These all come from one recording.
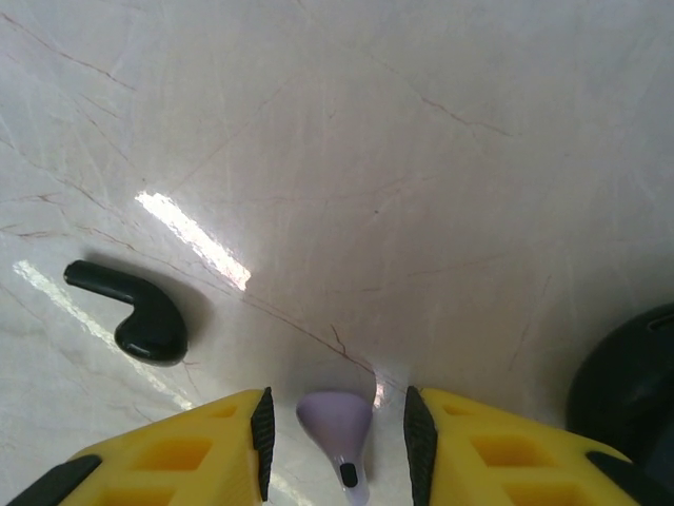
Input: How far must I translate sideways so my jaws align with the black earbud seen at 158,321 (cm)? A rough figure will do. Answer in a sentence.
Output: The sideways correction needed to align the end effector with the black earbud seen at 158,321 is 4 centimeters left.
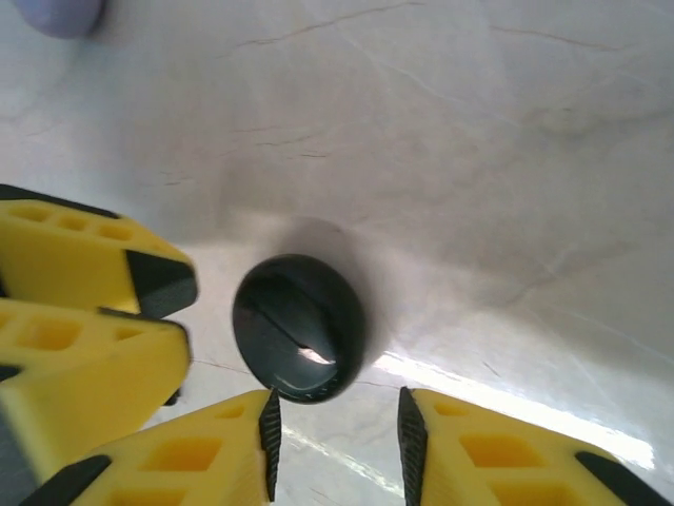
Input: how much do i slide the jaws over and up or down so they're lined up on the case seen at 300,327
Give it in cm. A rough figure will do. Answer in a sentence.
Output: For a straight-on approach to the case seen at 300,327, shift the end effector 1 centimeter left and 0 centimeters up.
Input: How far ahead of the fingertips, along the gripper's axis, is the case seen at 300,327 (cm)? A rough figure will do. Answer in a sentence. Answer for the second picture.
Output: The fingertips would come level with the case seen at 300,327 after a forward move of 3 centimeters.
